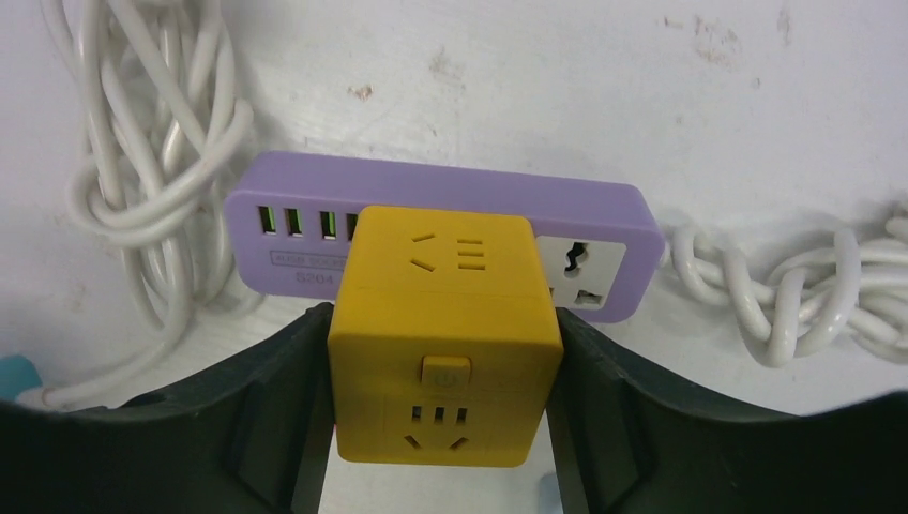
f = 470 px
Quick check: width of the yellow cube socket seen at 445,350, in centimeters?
About 5.5 centimeters.
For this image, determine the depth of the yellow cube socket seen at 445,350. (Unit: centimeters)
About 11.2 centimeters.
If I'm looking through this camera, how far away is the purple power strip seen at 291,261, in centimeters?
About 16.7 centimeters.
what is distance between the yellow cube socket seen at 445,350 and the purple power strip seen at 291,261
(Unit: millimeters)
About 81 millimeters.
